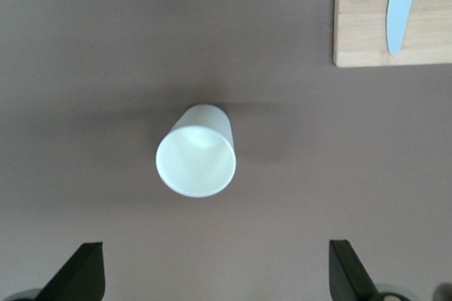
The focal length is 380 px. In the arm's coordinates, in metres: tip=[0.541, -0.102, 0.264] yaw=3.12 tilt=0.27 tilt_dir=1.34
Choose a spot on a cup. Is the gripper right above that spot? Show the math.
Cup: at (196, 161)
Going straight down, the gripper lands at: (242, 73)
Error right in the picture ≈ -0.049 m
Error up in the picture ≈ -0.087 m
Picture right, in the arm's axes = (cos(yaw), sin(yaw)) = (cos(3.12), sin(3.12)) = (-1.000, 0.022)
Picture up, in the arm's axes = (-sin(yaw), cos(yaw)) = (-0.022, -1.000)
Move = error right * picture right + error up * picture up = -0.049 * (-1.000, 0.022) + (-0.087) * (-0.022, -1.000) = (0.051, 0.086) m
Target = tip + move = (0.541, -0.102) + (0.051, 0.086) = (0.592, -0.016) m
Distance to move = sqrt(0.051^2 + 0.086^2) = 0.100 m
Lined up (within 0.02 m)? 0.100 >= 0.02, so no
